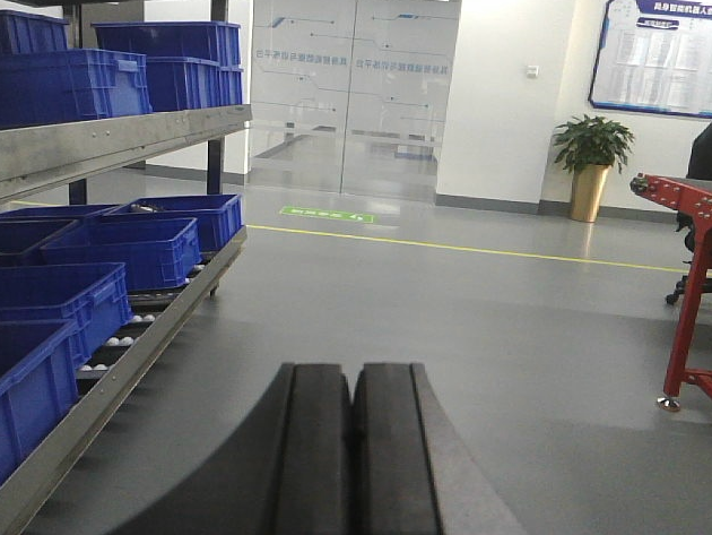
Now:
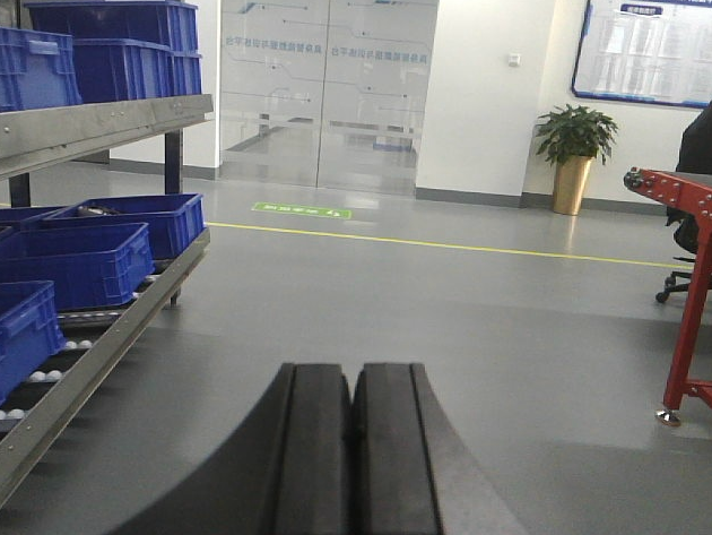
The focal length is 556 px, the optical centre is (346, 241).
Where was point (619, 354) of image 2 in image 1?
[627, 348]
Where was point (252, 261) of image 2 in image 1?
[282, 260]
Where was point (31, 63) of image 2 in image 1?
[117, 79]
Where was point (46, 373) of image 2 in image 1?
[120, 339]
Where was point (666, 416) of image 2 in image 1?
[666, 403]
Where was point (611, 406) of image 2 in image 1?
[616, 392]
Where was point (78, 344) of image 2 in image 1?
[143, 318]
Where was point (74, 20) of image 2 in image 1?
[135, 39]
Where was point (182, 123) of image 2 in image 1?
[227, 130]
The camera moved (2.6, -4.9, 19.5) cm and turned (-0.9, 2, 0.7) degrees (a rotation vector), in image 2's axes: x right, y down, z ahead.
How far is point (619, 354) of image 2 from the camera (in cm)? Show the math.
Match in image 1: (627, 348)
Lens distortion: small
Without the rotation = (627, 348) rotated by (0.9, -2, -0.7) degrees = (604, 334)
Disparity in y = 334 − 354 = -20 px
Pixels from centre = 334 − 241 = 93 px
Depth = (focal length × move down − pixels from centre × move ahead) ÷ disparity = (556 × (-4.9) − 93 × 19.5) ÷ (-20) = (-2724.4 − 1813.5) ÷ (-20) = -4537.9 ÷ (-20) = 226.9 cm
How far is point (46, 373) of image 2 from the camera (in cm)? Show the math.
Match in image 1: (120, 339)
Lens distortion: small
Without the rotation = (120, 339) rotated by (0.9, -2, -0.7) degrees = (99, 334)
Disparity in x = 99 − 46 = 53 px
Pixels from centre = 99 − 346 = -247 px
Depth = (focal length × move right − pixels from centre × move ahead) ÷ disparity = (556 × 2.6 − (-247) × 19.5) ÷ 53 = (1445.6 − (-4816.5)) ÷ 53 = 6262.1 ÷ 53 = 118.2 cm
